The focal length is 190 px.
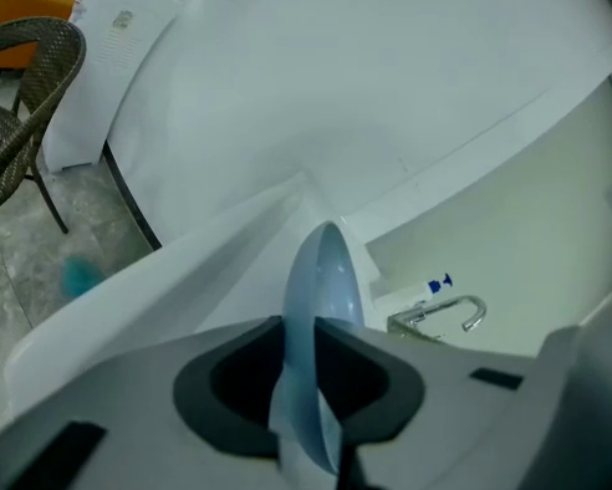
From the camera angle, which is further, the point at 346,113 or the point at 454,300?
the point at 454,300

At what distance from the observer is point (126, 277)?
7.6cm

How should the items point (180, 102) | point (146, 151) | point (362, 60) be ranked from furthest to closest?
point (146, 151)
point (180, 102)
point (362, 60)

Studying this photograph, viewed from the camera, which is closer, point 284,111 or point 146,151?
point 284,111

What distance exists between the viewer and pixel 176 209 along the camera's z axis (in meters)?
0.594

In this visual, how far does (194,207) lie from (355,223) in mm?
518

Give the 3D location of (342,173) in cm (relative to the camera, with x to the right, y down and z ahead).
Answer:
(9.0, -17.3, 43.1)

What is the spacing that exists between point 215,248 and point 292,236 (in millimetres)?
185

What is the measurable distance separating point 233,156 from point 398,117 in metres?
0.438

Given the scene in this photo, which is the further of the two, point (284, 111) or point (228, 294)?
point (284, 111)

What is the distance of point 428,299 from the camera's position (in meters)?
0.415

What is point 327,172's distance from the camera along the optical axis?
436mm

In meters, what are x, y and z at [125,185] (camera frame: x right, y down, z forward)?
(-0.853, -0.259, 0.641)

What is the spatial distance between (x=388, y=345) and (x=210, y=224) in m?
0.147

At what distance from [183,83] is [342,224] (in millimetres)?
661

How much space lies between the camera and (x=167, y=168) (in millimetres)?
532

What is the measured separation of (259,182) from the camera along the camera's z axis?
483 millimetres

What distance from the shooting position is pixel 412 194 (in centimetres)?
41.4

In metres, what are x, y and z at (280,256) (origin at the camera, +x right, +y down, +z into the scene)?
(-0.035, 0.017, 0.257)

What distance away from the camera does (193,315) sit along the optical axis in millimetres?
121

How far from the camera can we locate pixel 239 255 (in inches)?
7.24

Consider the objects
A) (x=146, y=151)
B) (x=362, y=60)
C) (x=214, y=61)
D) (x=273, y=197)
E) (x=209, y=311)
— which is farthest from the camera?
(x=146, y=151)

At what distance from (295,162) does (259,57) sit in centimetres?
30.6
